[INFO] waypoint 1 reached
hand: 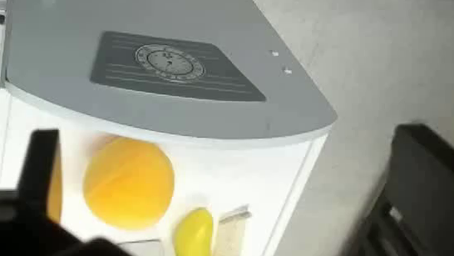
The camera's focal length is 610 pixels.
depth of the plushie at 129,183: 421 mm
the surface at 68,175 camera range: 462 mm
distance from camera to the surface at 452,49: 1587 mm
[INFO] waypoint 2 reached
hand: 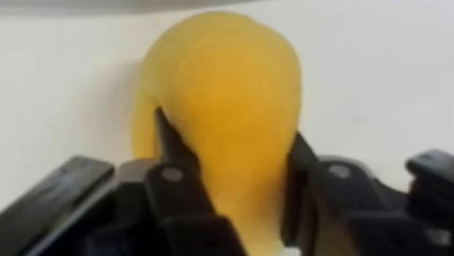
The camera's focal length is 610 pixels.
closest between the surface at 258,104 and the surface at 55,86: The surface at 258,104
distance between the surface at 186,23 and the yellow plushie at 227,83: 27 mm
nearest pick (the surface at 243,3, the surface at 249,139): The surface at 249,139
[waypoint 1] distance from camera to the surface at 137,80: 452 mm
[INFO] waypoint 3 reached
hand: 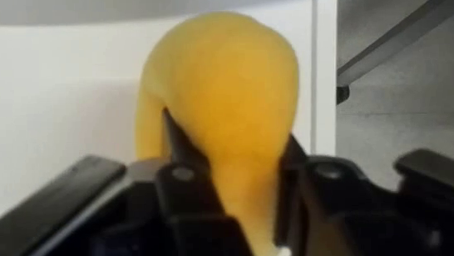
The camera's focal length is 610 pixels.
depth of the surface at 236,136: 157 mm
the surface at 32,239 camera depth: 101 mm
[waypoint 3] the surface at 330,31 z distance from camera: 251 mm
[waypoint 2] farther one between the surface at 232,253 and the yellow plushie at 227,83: The yellow plushie at 227,83
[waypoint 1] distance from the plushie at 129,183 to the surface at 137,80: 80 mm
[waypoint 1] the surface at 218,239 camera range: 542 mm
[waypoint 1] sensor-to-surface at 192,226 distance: 514 mm
